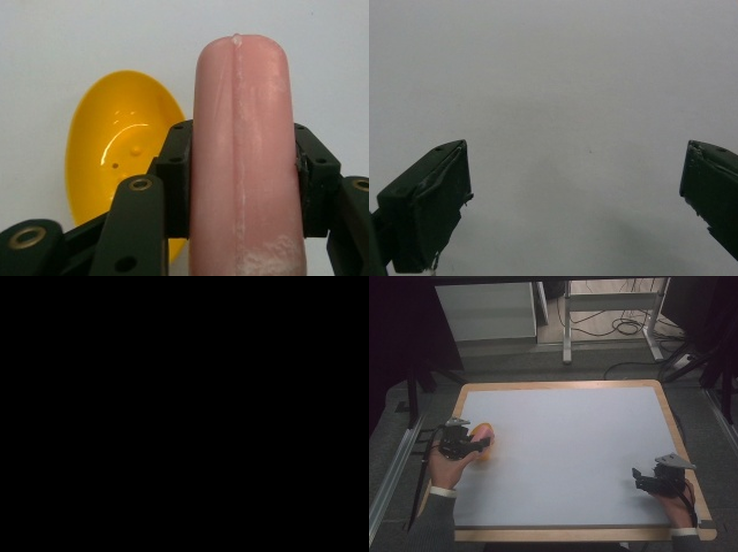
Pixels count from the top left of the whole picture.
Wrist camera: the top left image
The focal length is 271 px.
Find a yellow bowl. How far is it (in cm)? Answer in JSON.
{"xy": [116, 143], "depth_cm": 18.8}
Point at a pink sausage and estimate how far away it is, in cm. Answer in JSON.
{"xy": [244, 168], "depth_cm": 7.9}
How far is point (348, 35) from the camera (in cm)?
31.0
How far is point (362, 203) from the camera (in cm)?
6.7
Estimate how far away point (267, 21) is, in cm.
30.3
